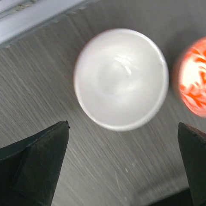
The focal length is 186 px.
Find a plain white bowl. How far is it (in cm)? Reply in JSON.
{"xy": [120, 78], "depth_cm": 26.6}
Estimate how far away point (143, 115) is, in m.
0.239
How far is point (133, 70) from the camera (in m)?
0.263
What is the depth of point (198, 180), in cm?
10.6
